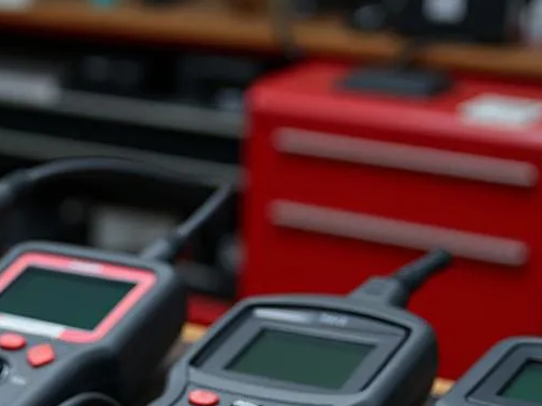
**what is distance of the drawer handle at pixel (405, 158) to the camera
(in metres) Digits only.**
1.73

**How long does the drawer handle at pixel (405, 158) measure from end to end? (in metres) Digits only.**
0.20

